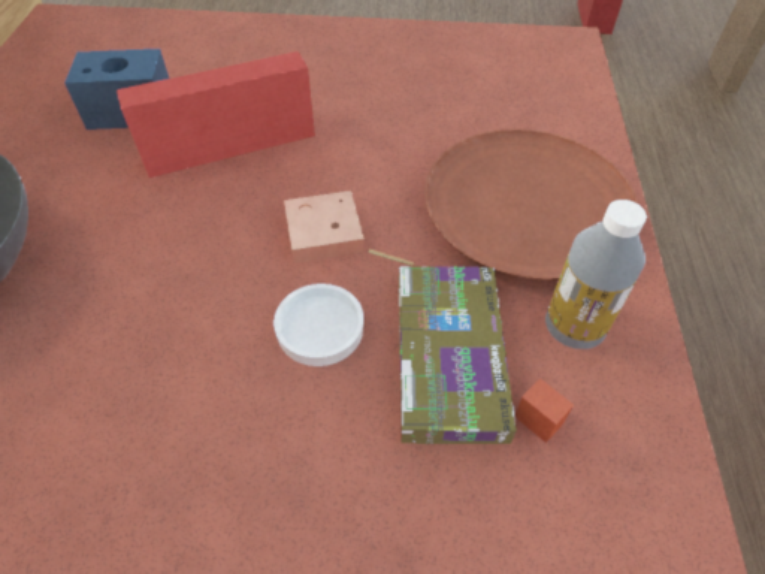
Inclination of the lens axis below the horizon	52°
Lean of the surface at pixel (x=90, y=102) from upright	0°
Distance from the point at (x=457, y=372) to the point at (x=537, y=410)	7.6 centimeters
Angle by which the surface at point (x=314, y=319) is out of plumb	90°
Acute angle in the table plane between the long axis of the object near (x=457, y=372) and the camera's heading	0°
